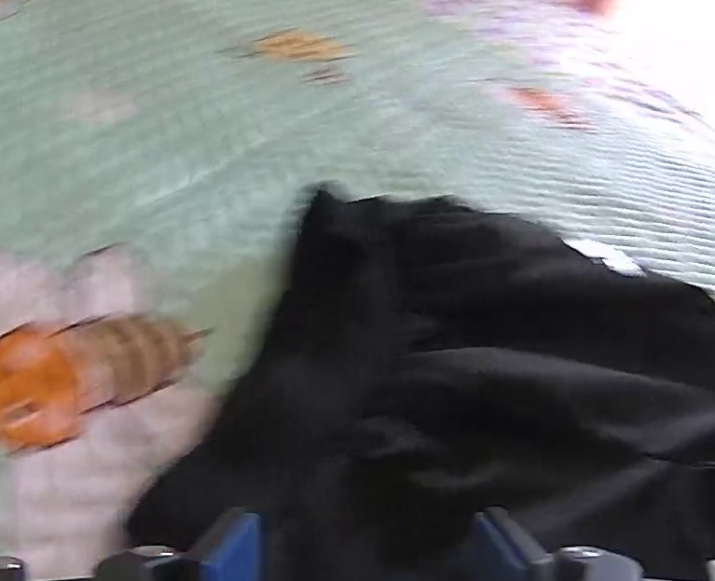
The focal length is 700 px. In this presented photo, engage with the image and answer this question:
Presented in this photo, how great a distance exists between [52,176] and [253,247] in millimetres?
130

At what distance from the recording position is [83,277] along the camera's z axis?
32.6cm

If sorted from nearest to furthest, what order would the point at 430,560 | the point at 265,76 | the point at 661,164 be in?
the point at 430,560
the point at 265,76
the point at 661,164

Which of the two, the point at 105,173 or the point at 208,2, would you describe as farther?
the point at 208,2

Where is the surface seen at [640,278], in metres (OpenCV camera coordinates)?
(0.187, -0.010, 0.434)

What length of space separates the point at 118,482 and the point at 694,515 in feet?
0.901

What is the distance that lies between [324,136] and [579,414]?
0.297 m

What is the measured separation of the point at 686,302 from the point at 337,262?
0.857ft

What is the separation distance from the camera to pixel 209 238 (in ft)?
1.265

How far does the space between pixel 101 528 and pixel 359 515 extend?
0.315 ft

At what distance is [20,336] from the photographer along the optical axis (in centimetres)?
28.2

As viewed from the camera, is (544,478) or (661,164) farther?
(661,164)

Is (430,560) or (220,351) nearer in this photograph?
(430,560)

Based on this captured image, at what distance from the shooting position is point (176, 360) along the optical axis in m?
0.306

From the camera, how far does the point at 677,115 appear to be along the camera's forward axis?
1039mm

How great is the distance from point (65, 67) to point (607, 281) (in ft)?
1.405

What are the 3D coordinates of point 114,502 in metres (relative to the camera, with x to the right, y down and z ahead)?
(-0.090, 0.076, 0.237)

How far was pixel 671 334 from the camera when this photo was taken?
0.423 m

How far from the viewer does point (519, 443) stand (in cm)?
31.0

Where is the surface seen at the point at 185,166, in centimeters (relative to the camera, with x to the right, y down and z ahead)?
(-11.1, -8.1, 43.5)

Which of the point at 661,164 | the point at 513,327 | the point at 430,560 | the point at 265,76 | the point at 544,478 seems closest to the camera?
the point at 430,560

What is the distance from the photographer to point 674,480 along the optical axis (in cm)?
32.4

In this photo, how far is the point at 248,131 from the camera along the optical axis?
0.498 meters
